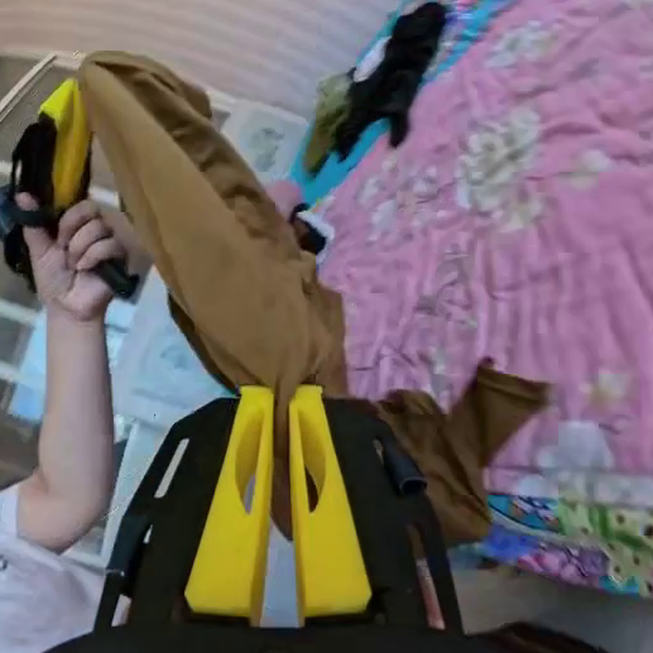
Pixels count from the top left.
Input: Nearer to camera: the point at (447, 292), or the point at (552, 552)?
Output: point at (552, 552)
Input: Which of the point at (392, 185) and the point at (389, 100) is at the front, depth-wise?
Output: point at (392, 185)
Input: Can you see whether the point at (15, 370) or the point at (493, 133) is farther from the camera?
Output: point at (15, 370)
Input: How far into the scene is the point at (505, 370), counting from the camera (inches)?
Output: 12.7
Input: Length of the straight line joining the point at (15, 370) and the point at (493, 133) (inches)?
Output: 72.3
